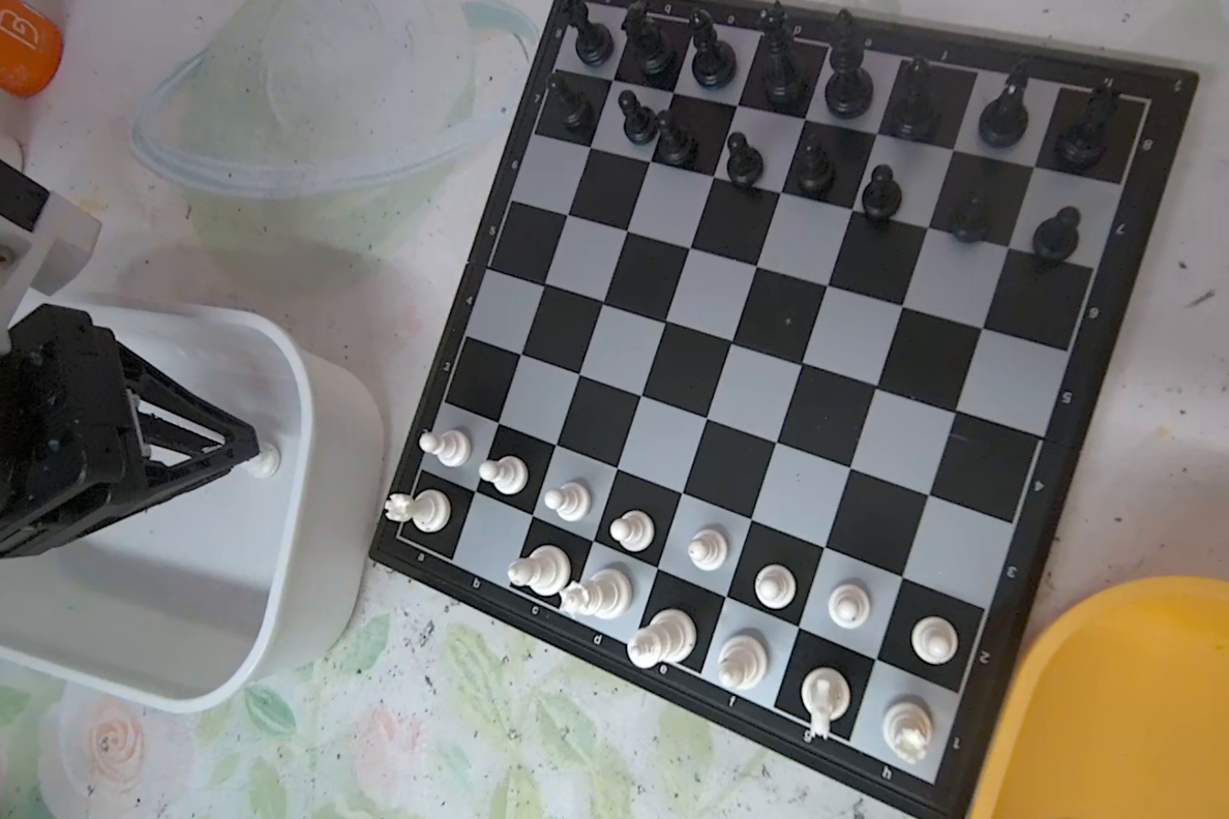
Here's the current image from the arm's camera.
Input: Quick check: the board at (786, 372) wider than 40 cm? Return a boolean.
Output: False
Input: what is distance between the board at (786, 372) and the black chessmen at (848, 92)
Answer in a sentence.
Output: Measured point to point, the board at (786, 372) and the black chessmen at (848, 92) are 11.2 cm apart.
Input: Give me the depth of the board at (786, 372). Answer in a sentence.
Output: The board at (786, 372) is at a depth of 29.3 cm.
